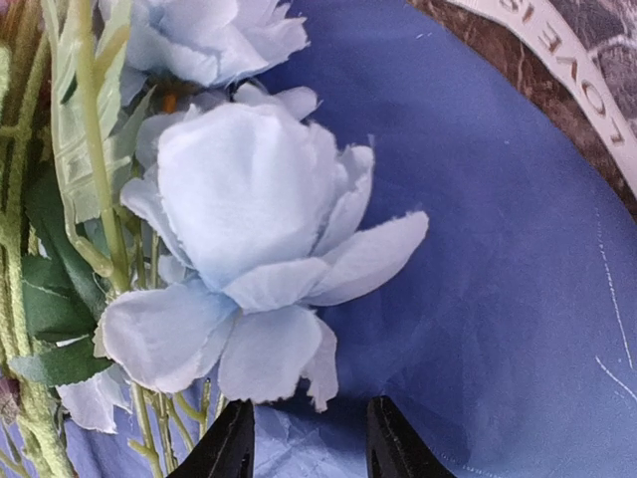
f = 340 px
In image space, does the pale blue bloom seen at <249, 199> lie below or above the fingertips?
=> above
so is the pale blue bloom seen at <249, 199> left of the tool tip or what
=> yes
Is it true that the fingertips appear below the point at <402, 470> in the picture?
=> no
